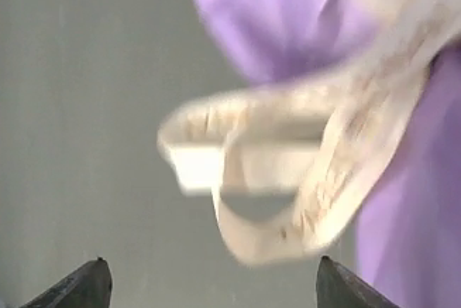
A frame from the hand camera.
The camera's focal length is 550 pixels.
The approach-axis offset between the TCP and the cream ribbon at <319, 139> is 0.08 m.
Relative to the end effector, the cream ribbon at <319, 139> falls on the right.
